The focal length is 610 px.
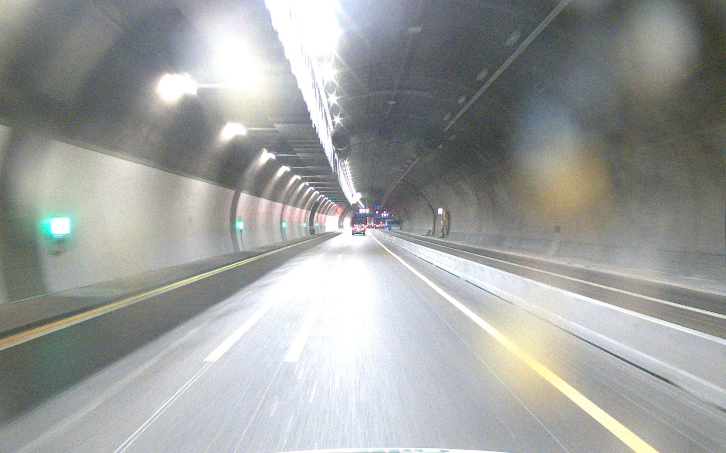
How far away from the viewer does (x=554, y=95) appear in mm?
23544

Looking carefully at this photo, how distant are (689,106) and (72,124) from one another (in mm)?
15838

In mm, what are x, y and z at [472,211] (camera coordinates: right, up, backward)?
(9366, 954, -55382)

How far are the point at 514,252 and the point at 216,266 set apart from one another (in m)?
19.3

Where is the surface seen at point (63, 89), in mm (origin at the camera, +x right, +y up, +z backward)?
(-5798, 2423, -11589)

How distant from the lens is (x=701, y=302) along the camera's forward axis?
12.9 m

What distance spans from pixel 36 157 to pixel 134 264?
589 cm

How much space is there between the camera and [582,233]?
92.8 feet

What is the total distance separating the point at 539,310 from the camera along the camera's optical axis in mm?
10430

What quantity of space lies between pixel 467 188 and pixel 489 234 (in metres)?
6.18

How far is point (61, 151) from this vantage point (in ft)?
41.4

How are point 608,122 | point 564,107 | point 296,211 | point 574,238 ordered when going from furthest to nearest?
point 296,211, point 574,238, point 564,107, point 608,122

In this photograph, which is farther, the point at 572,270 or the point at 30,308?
the point at 572,270

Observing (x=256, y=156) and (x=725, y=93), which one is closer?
(x=725, y=93)

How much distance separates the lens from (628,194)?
23431mm

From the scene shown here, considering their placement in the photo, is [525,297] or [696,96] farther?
[696,96]

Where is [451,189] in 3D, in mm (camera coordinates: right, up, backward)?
(8127, 3120, -59866)

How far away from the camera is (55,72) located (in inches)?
437

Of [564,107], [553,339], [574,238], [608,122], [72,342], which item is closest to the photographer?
[72,342]

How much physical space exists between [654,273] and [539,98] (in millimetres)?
8666

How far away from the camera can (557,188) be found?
31.1m

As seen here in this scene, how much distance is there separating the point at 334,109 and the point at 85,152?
2050 centimetres

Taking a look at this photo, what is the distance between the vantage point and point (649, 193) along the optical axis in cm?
2174
